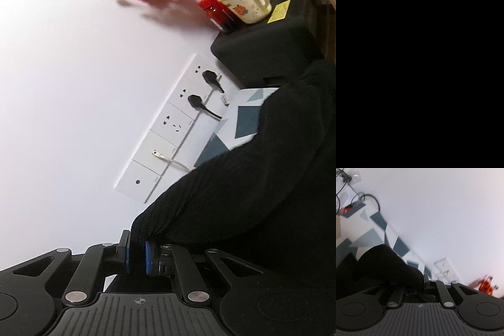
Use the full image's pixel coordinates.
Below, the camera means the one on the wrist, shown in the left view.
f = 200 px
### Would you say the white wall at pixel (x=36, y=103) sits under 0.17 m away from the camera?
no

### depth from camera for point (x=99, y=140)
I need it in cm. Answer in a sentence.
Relative to the camera, point (x=99, y=140) sits at a depth of 45.9 cm.

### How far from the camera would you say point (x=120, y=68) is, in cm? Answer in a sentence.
Point (x=120, y=68) sits 43.2 cm from the camera.

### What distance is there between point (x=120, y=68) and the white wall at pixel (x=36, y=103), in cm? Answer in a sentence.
The segment joining point (x=120, y=68) and the white wall at pixel (x=36, y=103) has a length of 20.6 cm.

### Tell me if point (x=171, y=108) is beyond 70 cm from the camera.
no

